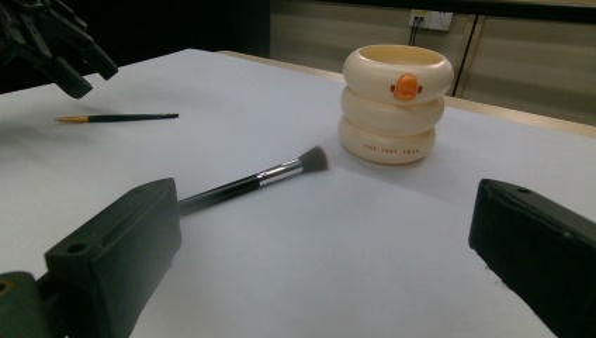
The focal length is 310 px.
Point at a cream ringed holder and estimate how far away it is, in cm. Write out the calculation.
Position in the image: (398, 102)
Endpoints: (340, 100), (444, 109)
Span in pixels = √((444 - 340)² + (109 - 100)²) = 104 px
Real span ≈ 9.8 cm
Distance = focal length · real span / span in pixels = 310 · 9.8 / 104 = 29.2 cm
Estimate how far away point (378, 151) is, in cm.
29.8
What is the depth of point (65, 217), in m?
0.248
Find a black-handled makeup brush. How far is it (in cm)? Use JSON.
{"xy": [253, 182], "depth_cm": 27.3}
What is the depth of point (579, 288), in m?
0.060
